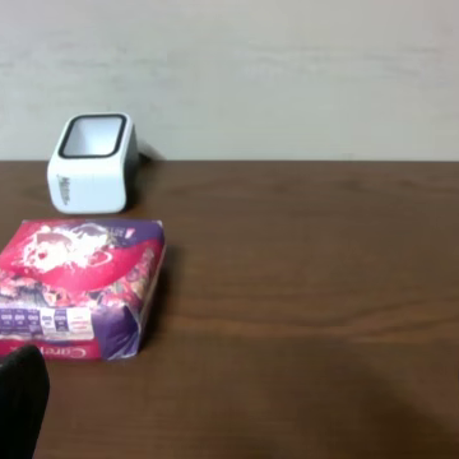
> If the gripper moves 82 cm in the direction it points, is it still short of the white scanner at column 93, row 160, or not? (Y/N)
N.
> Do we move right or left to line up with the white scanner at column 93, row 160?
Left.
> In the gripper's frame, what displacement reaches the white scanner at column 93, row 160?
Left 17.1 cm, down 5.1 cm, forward 37.6 cm.
